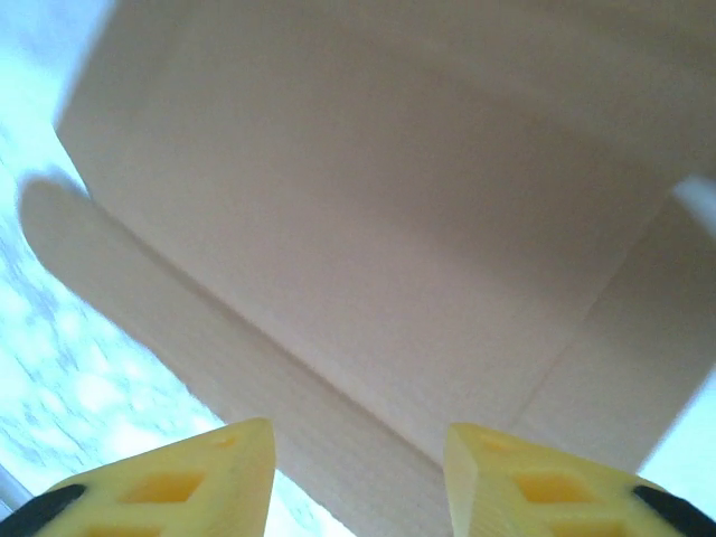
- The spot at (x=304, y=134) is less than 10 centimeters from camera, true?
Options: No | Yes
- No
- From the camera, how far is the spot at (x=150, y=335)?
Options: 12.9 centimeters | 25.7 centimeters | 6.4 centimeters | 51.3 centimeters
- 25.7 centimeters
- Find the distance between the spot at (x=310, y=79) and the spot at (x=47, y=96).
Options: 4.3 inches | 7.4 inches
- 7.4 inches
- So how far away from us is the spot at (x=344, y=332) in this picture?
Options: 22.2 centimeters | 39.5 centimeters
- 22.2 centimeters
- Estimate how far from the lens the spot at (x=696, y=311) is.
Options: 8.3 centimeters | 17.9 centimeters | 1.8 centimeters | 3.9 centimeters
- 17.9 centimeters
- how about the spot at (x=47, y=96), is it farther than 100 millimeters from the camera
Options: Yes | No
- Yes
